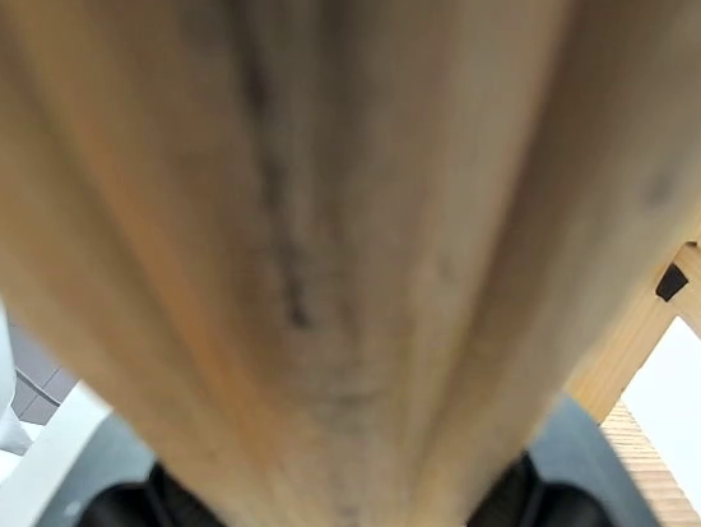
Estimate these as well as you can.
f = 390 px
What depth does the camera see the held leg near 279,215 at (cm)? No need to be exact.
5 cm.
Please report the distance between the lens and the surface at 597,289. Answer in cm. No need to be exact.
5 cm.
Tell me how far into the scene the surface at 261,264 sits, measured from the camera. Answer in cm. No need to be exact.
5 cm.
